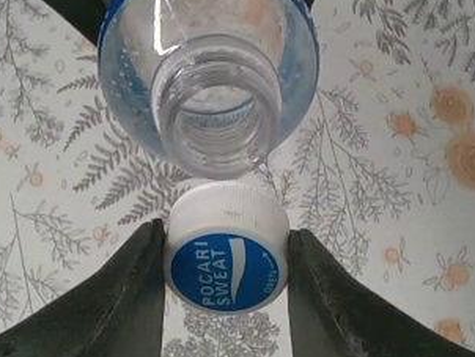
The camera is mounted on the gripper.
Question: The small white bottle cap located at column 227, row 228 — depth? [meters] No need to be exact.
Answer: 0.14 meters or so.

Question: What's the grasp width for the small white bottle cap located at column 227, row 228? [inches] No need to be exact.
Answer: Maybe 1 inch.

